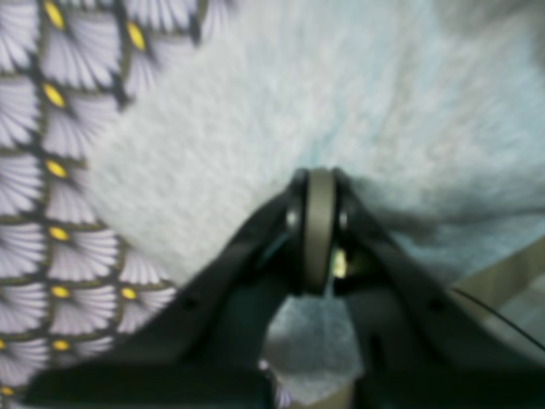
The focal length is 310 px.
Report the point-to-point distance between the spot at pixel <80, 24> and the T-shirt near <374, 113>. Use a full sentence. The real-world distance between the spot at pixel <80, 24> and the T-shirt near <374, 113> is approximately 4.5 inches.
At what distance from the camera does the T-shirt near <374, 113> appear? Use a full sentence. Along the camera's viewing axis, the T-shirt near <374, 113> is 5.0 inches out.
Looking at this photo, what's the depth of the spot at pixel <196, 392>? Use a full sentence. The scene depth at the spot at pixel <196, 392> is 1.7 inches.
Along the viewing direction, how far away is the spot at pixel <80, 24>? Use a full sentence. From where the picture was taken, the spot at pixel <80, 24> is about 4.8 inches away.
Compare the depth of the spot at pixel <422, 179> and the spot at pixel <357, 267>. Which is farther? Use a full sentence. Comparing the spot at pixel <422, 179> with the spot at pixel <357, 267>, the object at greater depth is the spot at pixel <422, 179>.
